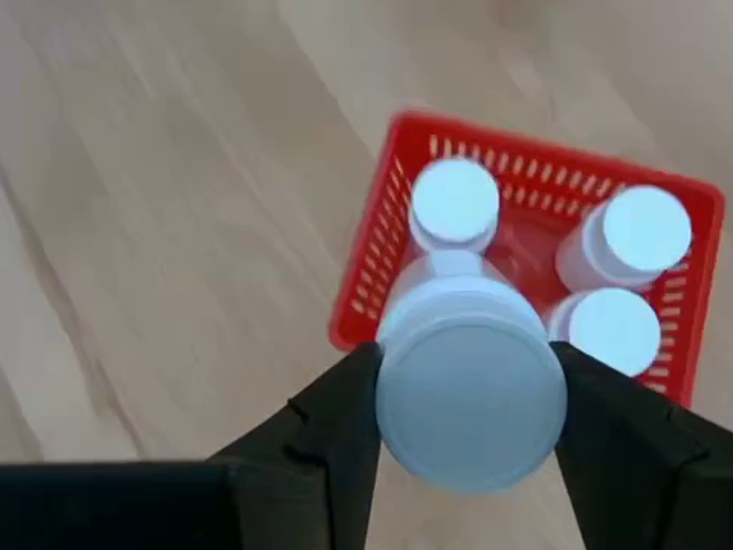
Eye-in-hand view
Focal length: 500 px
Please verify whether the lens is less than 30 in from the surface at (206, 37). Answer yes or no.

Yes.

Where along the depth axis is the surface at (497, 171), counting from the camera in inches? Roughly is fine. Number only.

9

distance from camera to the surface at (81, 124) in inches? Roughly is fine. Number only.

12

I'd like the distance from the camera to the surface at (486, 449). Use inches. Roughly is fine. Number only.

3

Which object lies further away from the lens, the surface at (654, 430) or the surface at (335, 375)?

surface at (335, 375)

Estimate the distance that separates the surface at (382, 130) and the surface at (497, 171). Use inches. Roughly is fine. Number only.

3

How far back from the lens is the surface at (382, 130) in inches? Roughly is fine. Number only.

11

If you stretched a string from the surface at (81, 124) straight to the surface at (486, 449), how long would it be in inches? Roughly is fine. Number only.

13

